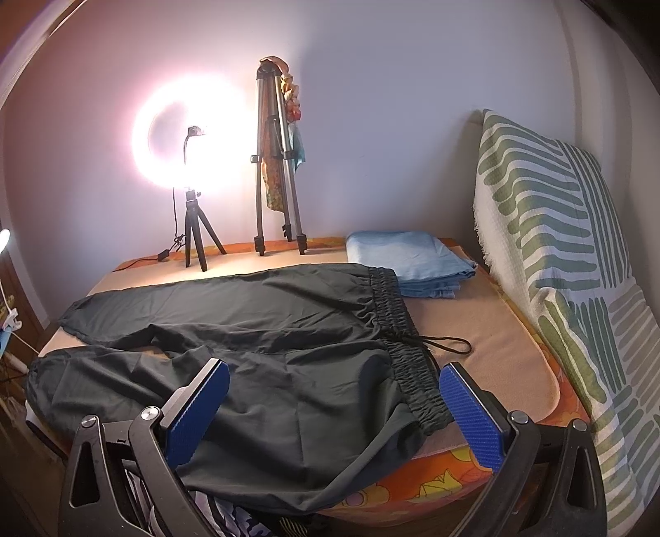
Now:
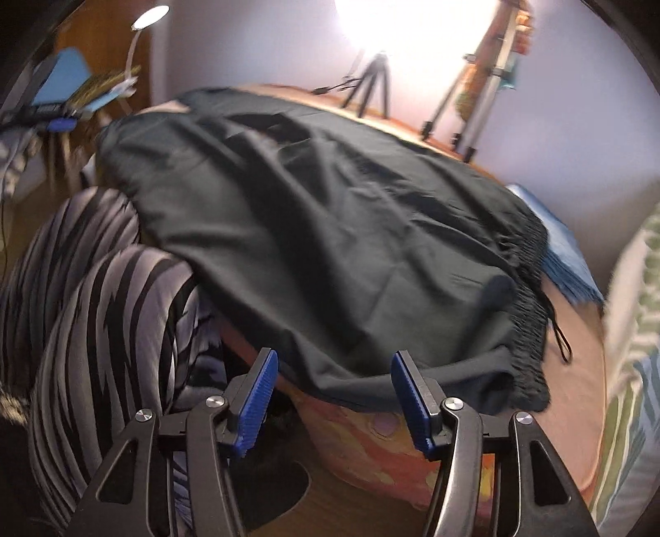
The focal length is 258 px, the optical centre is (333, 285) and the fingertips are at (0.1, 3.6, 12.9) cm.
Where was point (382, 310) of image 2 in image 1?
[305, 446]
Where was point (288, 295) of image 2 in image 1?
[252, 474]
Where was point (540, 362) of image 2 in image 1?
[436, 386]
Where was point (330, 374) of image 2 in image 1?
[305, 500]
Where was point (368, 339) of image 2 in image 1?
[309, 470]
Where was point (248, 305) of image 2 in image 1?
[238, 494]
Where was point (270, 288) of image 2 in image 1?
[240, 476]
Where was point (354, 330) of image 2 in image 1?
[299, 470]
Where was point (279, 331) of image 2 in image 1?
[264, 497]
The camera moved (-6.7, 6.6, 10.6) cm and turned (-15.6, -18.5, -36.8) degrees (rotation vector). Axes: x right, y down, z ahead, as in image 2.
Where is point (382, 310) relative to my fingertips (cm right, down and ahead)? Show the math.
Same point in image 1: (305, 446)
Lens distortion: too large to triangulate
Depth by eye ≈ 19.9 cm
Right of the camera = (x − centre x) × depth / focal length = (382 − 333) × 19.9 / 258 = 3.8 cm
Down from the camera = (y − centre y) × depth / focal length = (310 − 285) × 19.9 / 258 = 1.9 cm
Offset = (right, down, depth) − fingertips = (3.8, 1.9, 19.9) − (0.1, 3.6, 12.9) = (3.7, -1.7, 7.0) cm
Between the fingers? no
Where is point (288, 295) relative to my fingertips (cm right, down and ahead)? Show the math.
Same point in image 1: (252, 474)
Lens distortion: too large to triangulate
Depth by eye ≈ 19.1 cm
Right of the camera = (x − centre x) × depth / focal length = (288 − 333) × 19.1 / 258 = -3.3 cm
Down from the camera = (y − centre y) × depth / focal length = (295 − 285) × 19.1 / 258 = 0.7 cm
Offset = (right, down, depth) − fingertips = (-3.3, 0.7, 19.1) − (0.1, 3.6, 12.9) = (-3.4, -2.9, 6.2) cm
Between the fingers? no
